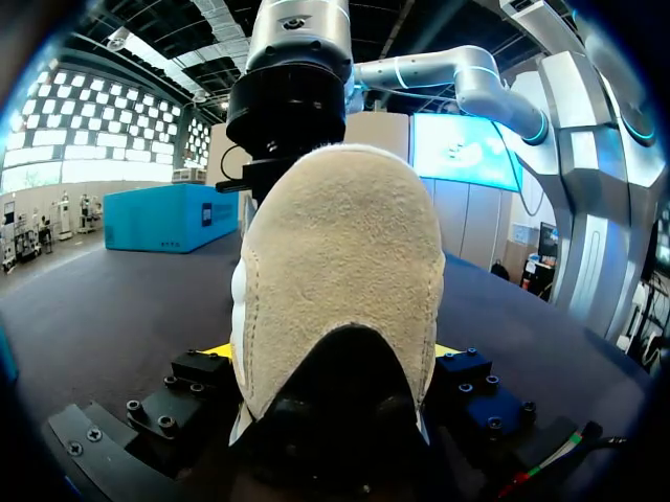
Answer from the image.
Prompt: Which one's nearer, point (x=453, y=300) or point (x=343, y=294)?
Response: point (x=343, y=294)

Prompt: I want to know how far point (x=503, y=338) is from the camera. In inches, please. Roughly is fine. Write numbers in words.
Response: six inches

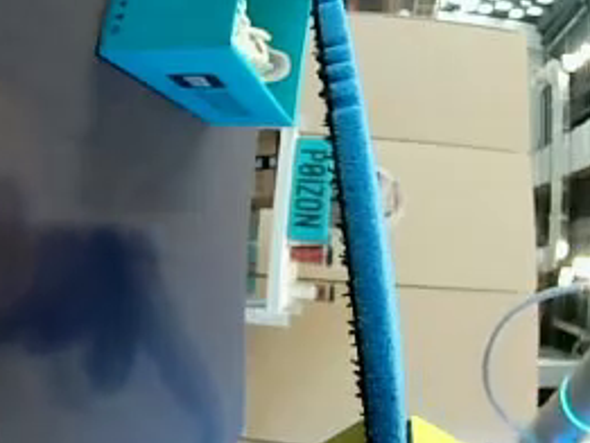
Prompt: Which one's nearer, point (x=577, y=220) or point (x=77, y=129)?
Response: point (x=77, y=129)

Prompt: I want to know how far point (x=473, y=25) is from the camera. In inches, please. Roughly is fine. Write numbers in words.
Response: one hundred inches

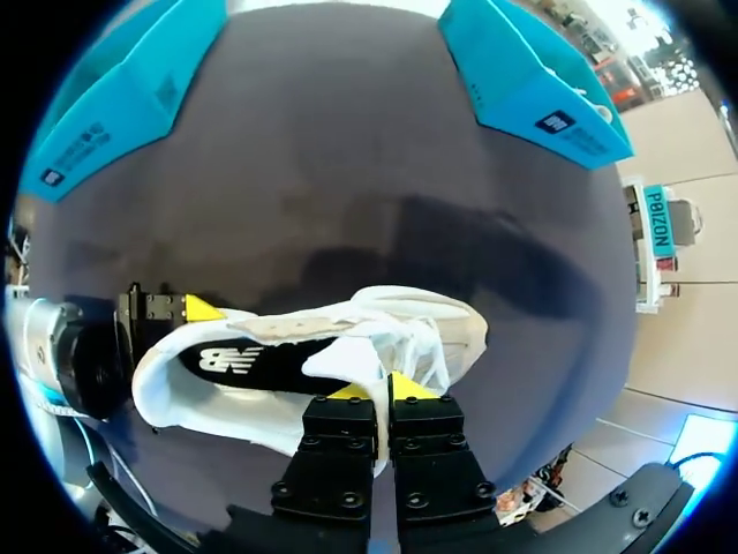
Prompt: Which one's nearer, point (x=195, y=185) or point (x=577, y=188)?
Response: point (x=195, y=185)

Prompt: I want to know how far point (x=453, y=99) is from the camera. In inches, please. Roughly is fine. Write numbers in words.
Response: ten inches

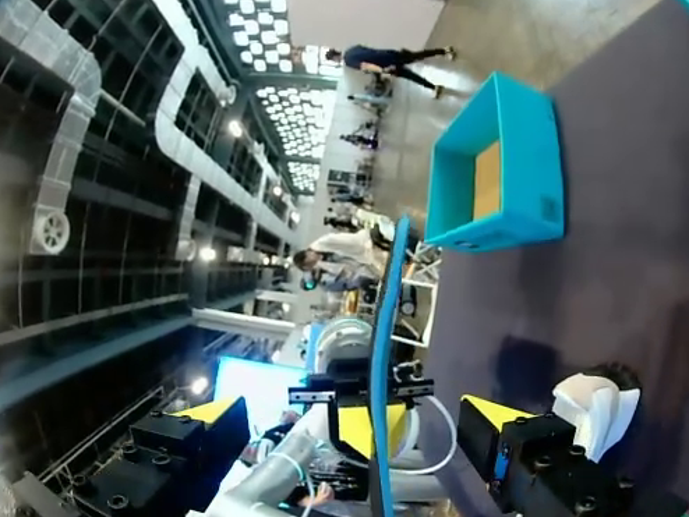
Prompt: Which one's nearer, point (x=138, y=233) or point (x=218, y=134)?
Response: point (x=138, y=233)

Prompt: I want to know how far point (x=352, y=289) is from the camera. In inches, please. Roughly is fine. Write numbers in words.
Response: one hundred fifty inches

